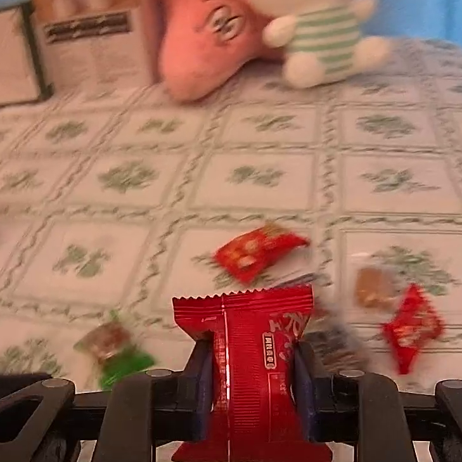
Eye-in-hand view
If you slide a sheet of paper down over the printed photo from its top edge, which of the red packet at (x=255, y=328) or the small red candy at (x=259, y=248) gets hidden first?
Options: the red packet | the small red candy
the small red candy
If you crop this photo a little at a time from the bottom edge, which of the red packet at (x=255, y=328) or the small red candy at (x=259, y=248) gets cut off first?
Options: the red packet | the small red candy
the red packet
